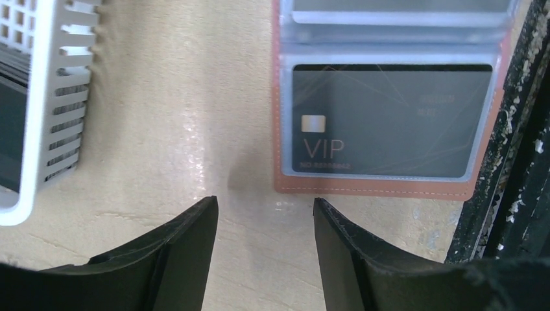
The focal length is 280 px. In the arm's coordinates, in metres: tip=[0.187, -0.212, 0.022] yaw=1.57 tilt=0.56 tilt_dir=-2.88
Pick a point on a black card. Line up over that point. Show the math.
Black card: at (386, 116)
Spot straight below the gripper: (268, 194)
Offset right in the image ≈ 0.057 m
Offset up in the image ≈ 0.048 m
Image right, in the arm's axes = (cos(yaw), sin(yaw)) = (cos(1.57), sin(1.57)) = (0.001, 1.000)
Image up, in the arm's axes = (-sin(yaw), cos(yaw)) = (-1.000, 0.001)
Move = offset right * image right + offset up * image up = 0.057 * (0.001, 1.000) + 0.048 * (-1.000, 0.001) = (-0.048, 0.057) m
Goal = tip + move = (0.187, -0.212) + (-0.048, 0.057) = (0.139, -0.155) m
Length of the move = sqrt((-0.048)^2 + 0.057^2) = 0.075 m
Lined up before moving (within 0.02 m)? 0.075 >= 0.02, so no
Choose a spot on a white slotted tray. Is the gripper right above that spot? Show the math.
White slotted tray: at (47, 26)
Spot straight below the gripper: (268, 194)
Offset right in the image ≈ -0.074 m
Offset up in the image ≈ 0.083 m
Image right, in the arm's axes = (cos(yaw), sin(yaw)) = (cos(1.57), sin(1.57)) = (0.001, 1.000)
Image up, in the arm's axes = (-sin(yaw), cos(yaw)) = (-1.000, 0.001)
Move = offset right * image right + offset up * image up = -0.074 * (0.001, 1.000) + 0.083 * (-1.000, 0.001) = (-0.083, -0.074) m
Goal = tip + move = (0.187, -0.212) + (-0.083, -0.074) = (0.104, -0.286) m
Length of the move = sqrt((-0.083)^2 + (-0.074)^2) = 0.111 m
Lined up (within 0.02 m)? 0.111 >= 0.02, so no
